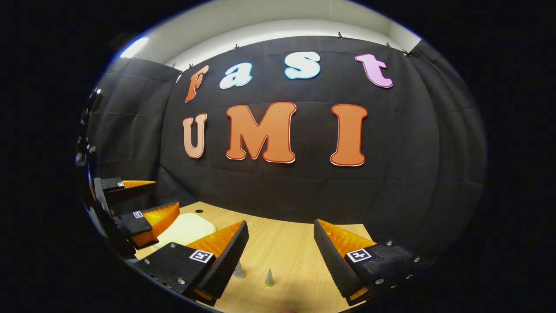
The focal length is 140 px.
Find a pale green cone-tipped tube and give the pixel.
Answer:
(269, 278)

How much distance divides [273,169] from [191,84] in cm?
99.8

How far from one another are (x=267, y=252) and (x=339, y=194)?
16.77 inches

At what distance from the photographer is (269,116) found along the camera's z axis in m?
0.596

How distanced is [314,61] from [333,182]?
2.191 ft

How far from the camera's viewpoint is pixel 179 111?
0.806 meters

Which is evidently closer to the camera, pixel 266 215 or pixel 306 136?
pixel 306 136

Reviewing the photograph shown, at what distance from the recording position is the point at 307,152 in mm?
585

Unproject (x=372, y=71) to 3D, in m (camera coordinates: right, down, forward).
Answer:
(0.444, -0.493, 0.425)

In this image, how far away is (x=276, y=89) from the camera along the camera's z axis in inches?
22.75

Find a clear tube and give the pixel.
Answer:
(238, 270)

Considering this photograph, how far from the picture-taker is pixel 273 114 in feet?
1.935

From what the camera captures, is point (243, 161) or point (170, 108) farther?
point (170, 108)

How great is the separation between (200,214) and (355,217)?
0.874 metres

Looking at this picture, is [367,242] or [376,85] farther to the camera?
[376,85]

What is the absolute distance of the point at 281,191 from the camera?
66.4 cm

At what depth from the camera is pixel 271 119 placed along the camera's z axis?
0.596 m

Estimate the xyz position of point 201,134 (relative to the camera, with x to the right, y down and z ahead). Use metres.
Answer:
(-0.468, -0.178, 0.723)

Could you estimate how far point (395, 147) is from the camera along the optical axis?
47.2 cm
